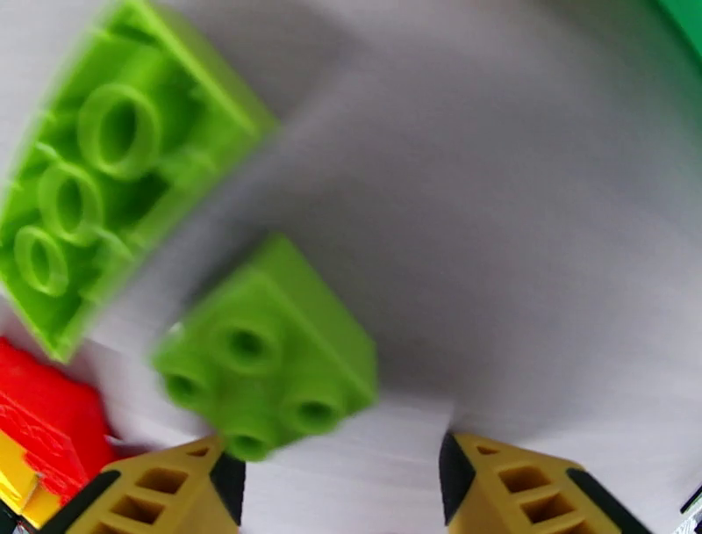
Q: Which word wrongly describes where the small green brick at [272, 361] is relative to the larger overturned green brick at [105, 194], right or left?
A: Left
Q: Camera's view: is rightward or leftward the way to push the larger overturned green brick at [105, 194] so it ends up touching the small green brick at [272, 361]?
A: Rightward
